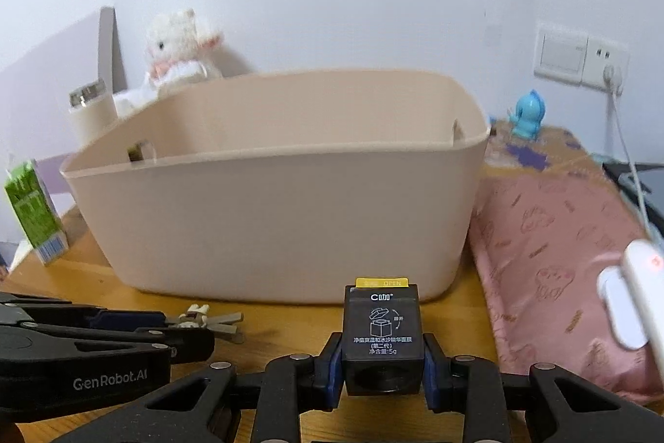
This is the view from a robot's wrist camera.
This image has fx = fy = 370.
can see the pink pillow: 1
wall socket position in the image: column 581, row 56
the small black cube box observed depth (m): 0.123
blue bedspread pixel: no blue bedspread in this image
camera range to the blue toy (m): 0.466
